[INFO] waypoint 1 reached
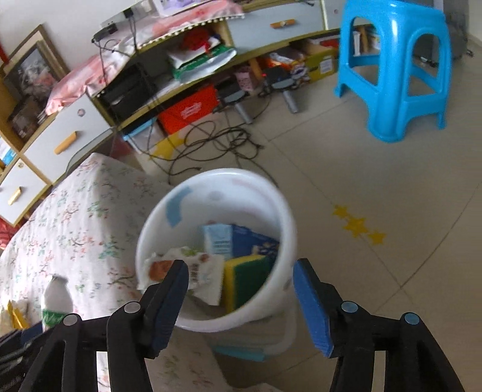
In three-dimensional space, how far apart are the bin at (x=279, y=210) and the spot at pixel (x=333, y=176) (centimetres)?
around 41.1 cm

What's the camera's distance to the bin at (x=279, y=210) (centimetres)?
around 20.4 cm

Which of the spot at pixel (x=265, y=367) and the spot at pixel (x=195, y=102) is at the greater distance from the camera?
the spot at pixel (x=195, y=102)

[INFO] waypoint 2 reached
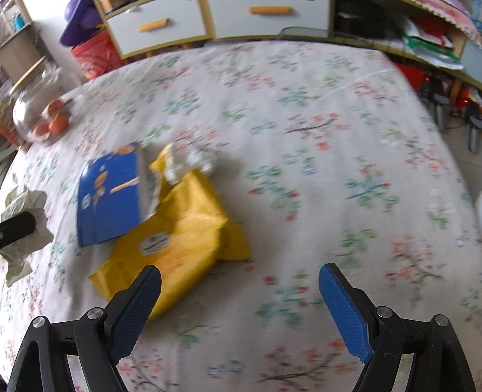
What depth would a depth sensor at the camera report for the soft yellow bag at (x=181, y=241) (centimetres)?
around 12.6 cm

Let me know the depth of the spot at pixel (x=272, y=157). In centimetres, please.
around 16.0 cm

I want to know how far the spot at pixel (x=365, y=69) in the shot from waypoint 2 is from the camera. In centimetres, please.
around 20.7 cm

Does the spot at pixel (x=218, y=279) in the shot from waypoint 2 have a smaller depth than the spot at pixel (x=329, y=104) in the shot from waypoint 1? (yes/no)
yes

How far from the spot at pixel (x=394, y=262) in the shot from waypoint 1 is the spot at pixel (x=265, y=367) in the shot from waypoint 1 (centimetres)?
around 36.7 cm

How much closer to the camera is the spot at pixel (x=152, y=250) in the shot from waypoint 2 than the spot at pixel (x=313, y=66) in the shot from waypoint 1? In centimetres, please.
65.5 cm

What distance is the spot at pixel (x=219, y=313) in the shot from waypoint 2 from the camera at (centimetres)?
around 11.4 cm

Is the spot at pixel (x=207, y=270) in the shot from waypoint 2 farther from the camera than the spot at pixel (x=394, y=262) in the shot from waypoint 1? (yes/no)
no

